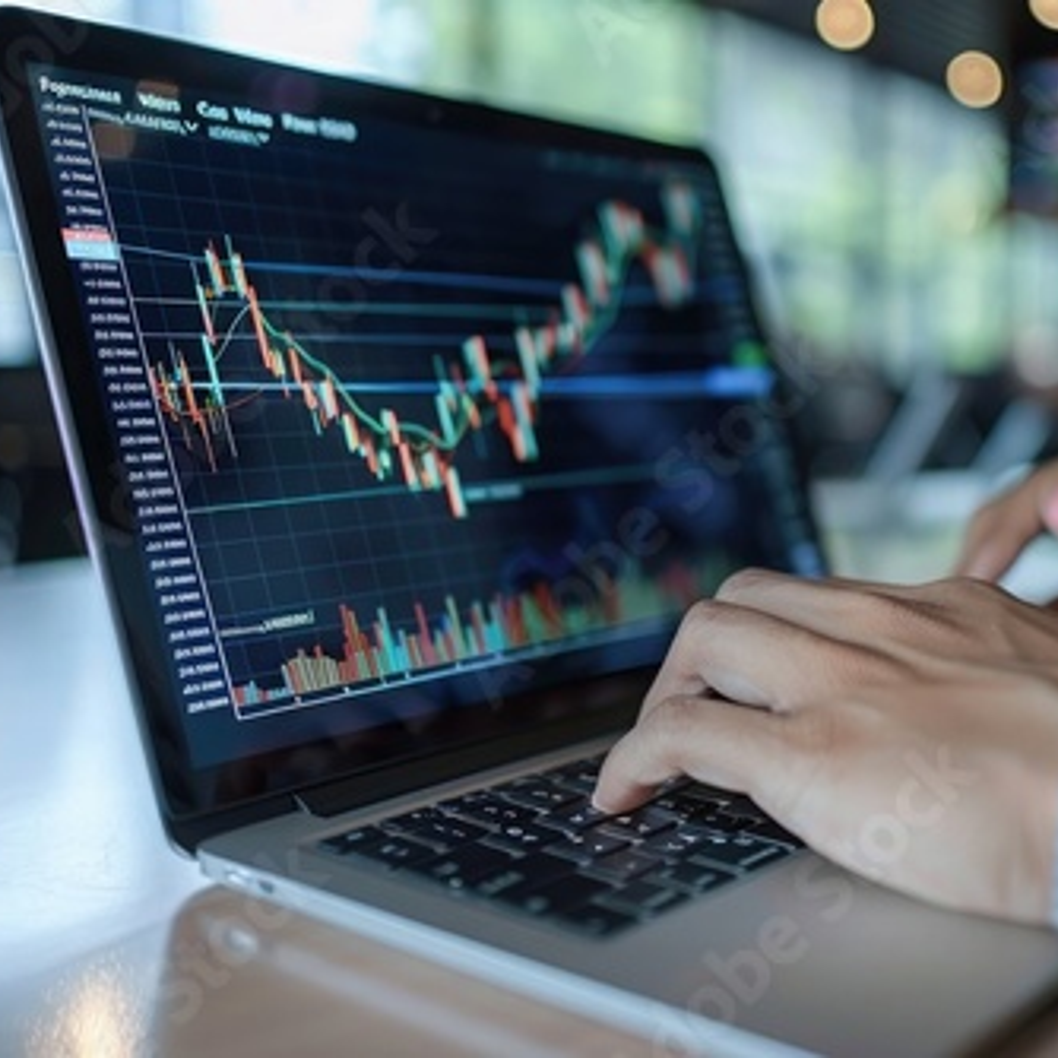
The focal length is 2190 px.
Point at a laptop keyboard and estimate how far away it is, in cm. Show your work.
Position in the image: (571, 847)
Edges: (318, 847), (799, 847)
Apparent size = 799 - 318 = 481 px
Physical size ~ 19.0 cm
Distance = focal length * physical size / apparent size = 2190 * 19.0 / 481 = 86.5 cm
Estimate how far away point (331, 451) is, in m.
1.022
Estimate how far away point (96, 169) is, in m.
0.962
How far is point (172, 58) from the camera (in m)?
1.014
